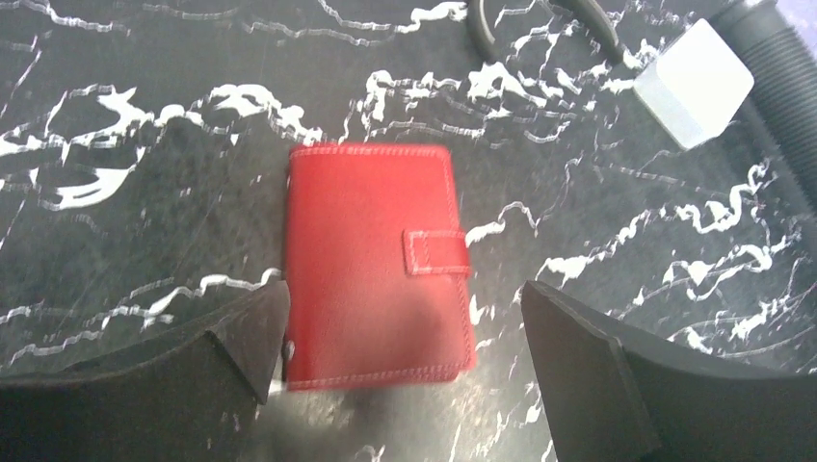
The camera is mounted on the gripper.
### Looking at this photo, what's the depth of the wallet in cm?
Approximately 17.8cm.

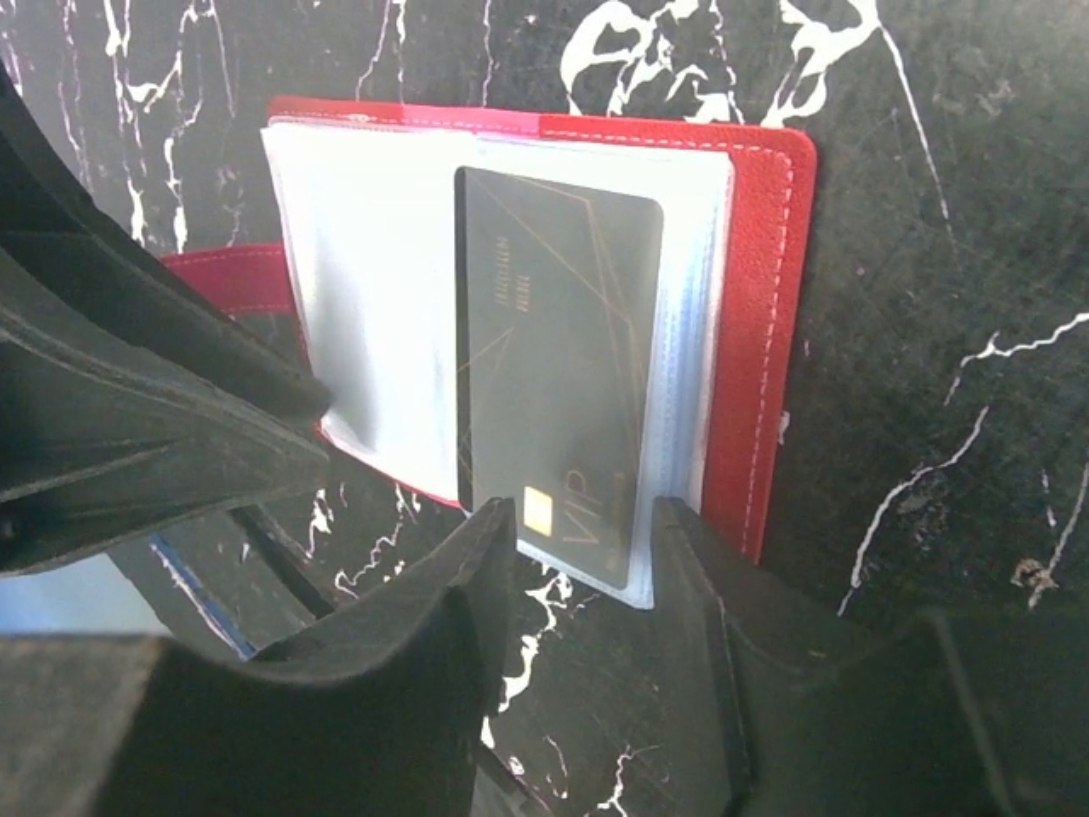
### Looking at this photo, what's the depth of the dark VIP card in cm?
Approximately 15.3cm.

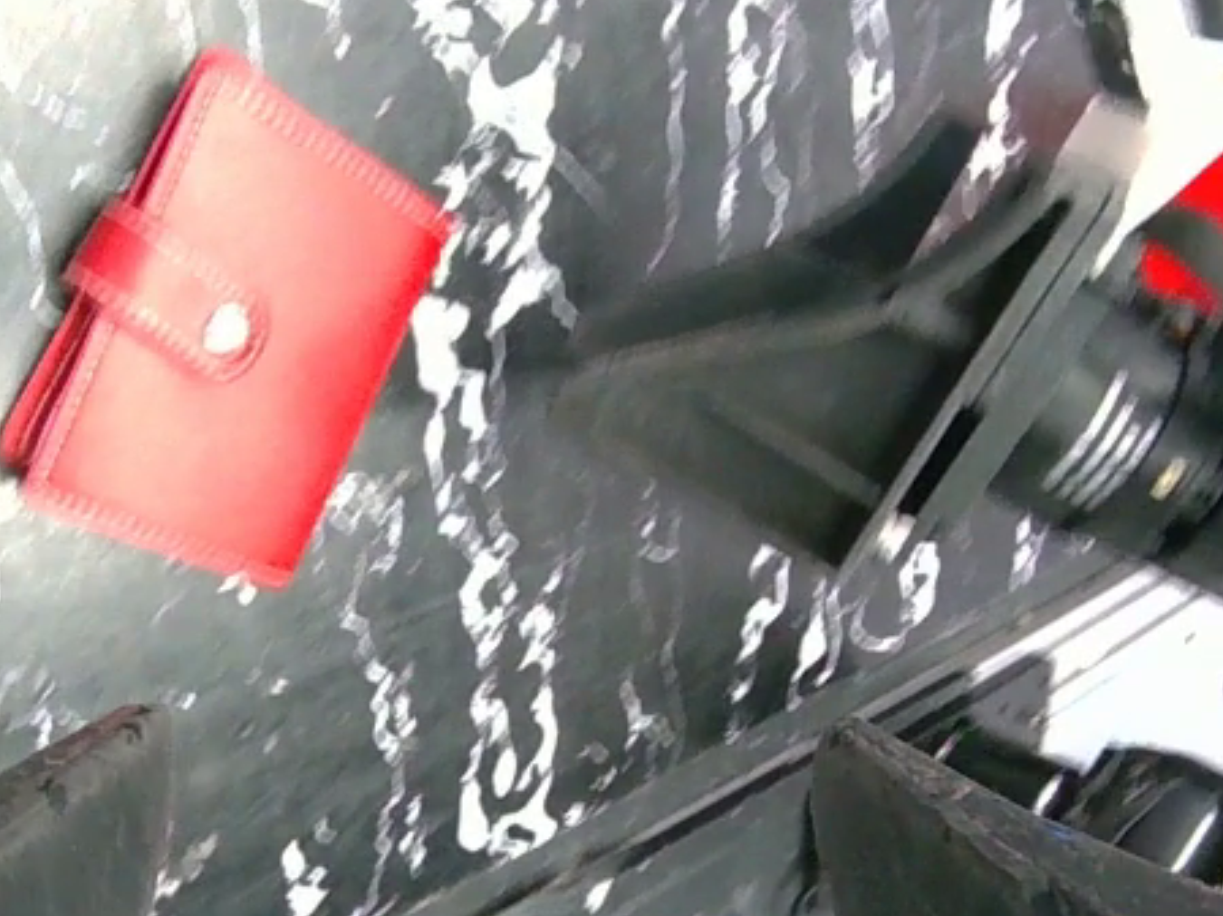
### Looking at this photo, what's the depth of the wallet in cm?
Approximately 26.9cm.

